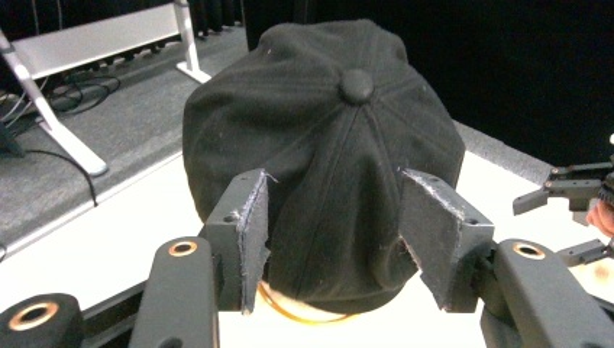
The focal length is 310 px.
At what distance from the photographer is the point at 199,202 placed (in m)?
0.21

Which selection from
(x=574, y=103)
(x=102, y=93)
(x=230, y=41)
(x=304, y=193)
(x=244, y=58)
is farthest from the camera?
(x=230, y=41)

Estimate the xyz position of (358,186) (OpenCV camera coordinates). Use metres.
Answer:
(0.030, 0.007, 0.176)

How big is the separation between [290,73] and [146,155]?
137.4 centimetres

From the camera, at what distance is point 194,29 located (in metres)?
2.16

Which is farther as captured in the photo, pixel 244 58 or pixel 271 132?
pixel 244 58

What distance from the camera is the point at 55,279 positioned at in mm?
337

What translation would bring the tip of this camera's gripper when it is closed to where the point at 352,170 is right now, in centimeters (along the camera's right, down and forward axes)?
(1.5, -0.8, 6.1)

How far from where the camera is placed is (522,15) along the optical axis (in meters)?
1.08

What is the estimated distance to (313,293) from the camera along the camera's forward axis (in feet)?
0.68

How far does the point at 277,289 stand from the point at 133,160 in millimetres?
1360

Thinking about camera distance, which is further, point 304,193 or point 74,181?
point 74,181

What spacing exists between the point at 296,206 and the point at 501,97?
1382mm

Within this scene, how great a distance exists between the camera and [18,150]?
3.805ft

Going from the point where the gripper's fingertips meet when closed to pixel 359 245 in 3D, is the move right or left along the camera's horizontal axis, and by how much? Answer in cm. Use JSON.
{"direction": "right", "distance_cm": 2.3}

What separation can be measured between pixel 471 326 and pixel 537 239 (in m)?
0.18

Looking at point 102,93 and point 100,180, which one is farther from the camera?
point 102,93

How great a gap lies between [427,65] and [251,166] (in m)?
1.40

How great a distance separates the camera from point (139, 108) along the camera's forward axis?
1601 millimetres

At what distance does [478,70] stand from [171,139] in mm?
1368

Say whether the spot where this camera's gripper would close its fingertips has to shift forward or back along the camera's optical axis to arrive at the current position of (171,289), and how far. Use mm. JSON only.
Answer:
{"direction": "back", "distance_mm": 57}

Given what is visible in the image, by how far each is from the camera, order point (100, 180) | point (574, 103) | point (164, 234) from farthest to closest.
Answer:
point (100, 180) > point (574, 103) > point (164, 234)

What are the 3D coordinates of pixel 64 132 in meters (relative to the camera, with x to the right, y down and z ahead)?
(-1.066, -0.180, 1.373)

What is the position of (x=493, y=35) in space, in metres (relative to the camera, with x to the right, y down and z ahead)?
(0.700, -0.515, 1.160)

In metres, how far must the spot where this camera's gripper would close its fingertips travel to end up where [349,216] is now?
0.07

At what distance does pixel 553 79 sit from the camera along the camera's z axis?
3.666 ft

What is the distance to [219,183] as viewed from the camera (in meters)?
0.20
